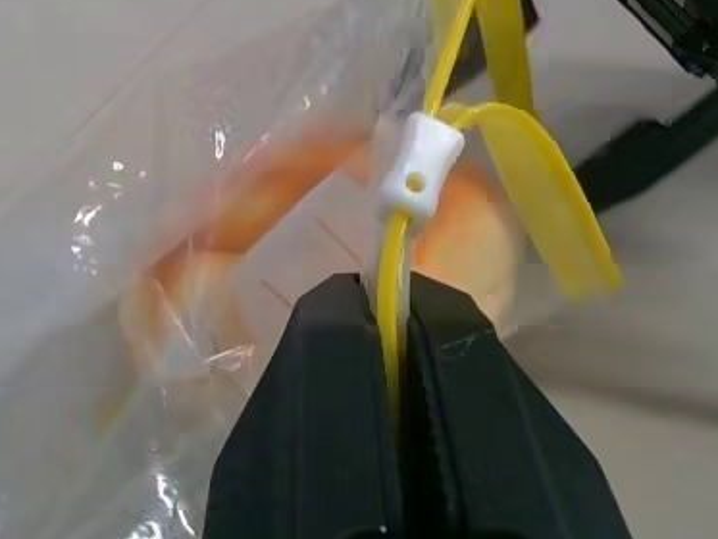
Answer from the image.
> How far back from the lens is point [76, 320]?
0.189 m
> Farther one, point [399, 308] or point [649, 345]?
Point [649, 345]
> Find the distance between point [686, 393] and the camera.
0.170 m
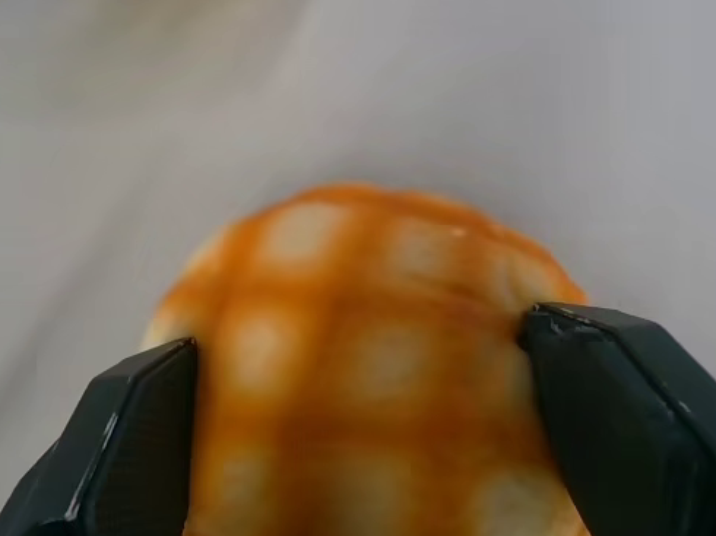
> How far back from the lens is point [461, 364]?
0.088 m
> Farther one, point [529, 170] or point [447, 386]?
Point [529, 170]
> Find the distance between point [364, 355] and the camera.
0.086 m
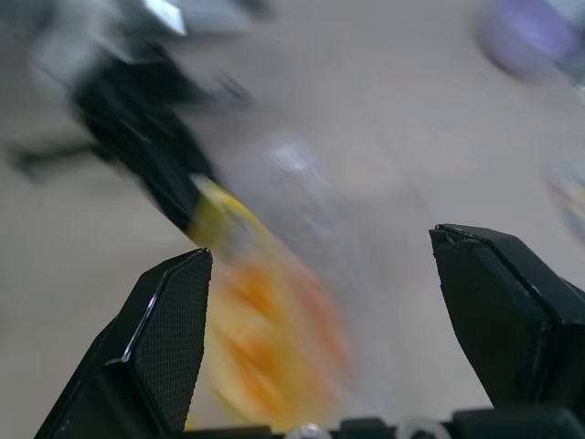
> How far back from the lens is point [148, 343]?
0.065 m
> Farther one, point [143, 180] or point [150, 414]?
Point [143, 180]
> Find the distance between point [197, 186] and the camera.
0.165 m
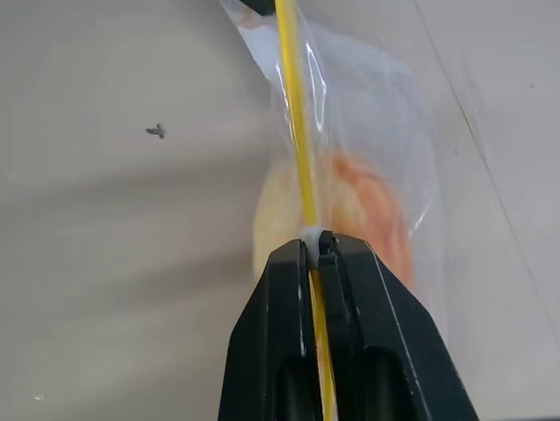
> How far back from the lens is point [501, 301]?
0.235 m
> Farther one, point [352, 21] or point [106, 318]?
Point [352, 21]
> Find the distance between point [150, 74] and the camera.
0.182 m
